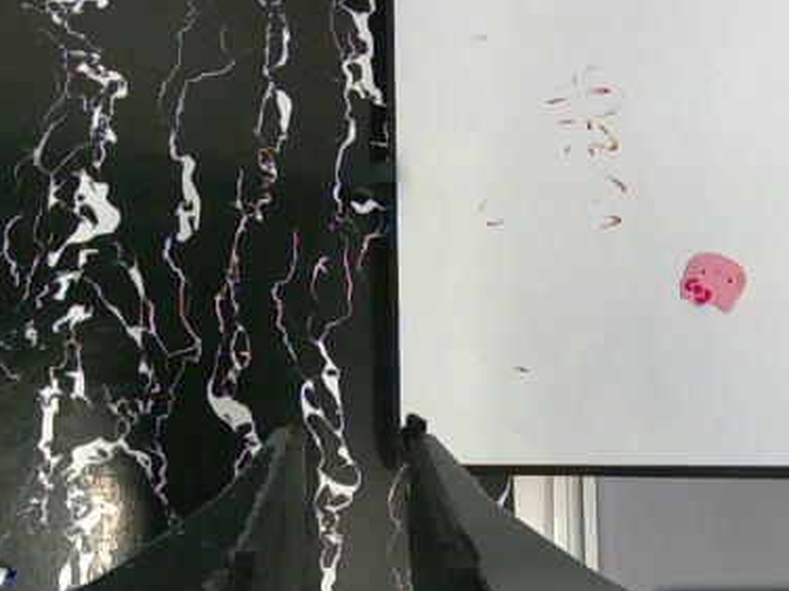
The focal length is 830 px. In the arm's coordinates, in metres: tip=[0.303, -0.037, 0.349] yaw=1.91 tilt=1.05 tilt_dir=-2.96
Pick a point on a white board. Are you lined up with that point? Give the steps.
White board: pixel (745, 9)
Going straight down, the gripper lands at: (210, 470)
Error right in the picture ≈ 0.227 m
Error up in the picture ≈ 0.206 m
Picture right, in the arm's axes = (cos(yaw), sin(yaw)) = (cos(1.91), sin(1.91)) = (-0.333, 0.943)
Picture up, in the arm's axes = (-sin(yaw), cos(yaw)) = (-0.943, -0.333)
Move = error right × picture right + error up × picture up = 0.227 × (-0.333, 0.943) + 0.206 × (-0.943, -0.333) = (-0.270, 0.145) m
New position = tip + move = (0.303, -0.037) + (-0.270, 0.145) = (0.033, 0.108) m
Length of the move = √((-0.270)² + 0.145²) = 0.306 m
Lined up (within 0.02 m)? 0.306 ≥ 0.02, so no
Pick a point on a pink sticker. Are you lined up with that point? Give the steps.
Pink sticker: pixel (714, 279)
Going straight down, the gripper lands at: (210, 470)
Error right in the picture ≈ 0.215 m
Error up in the picture ≈ 0.082 m
Picture right, in the arm's axes = (cos(yaw), sin(yaw)) = (cos(1.91), sin(1.91)) = (-0.333, 0.943)
Picture up, in the arm's axes = (-sin(yaw), cos(yaw)) = (-0.943, -0.333)
Move = error right × picture right + error up × picture up = 0.215 × (-0.333, 0.943) + 0.082 × (-0.943, -0.333) = (-0.149, 0.175) m
New position = tip + move = (0.303, -0.037) + (-0.149, 0.175) = (0.154, 0.138) m
Length of the move = √((-0.149)² + 0.175²) = 0.230 m
Lined up (within 0.02 m)? 0.230 ≥ 0.02, so no
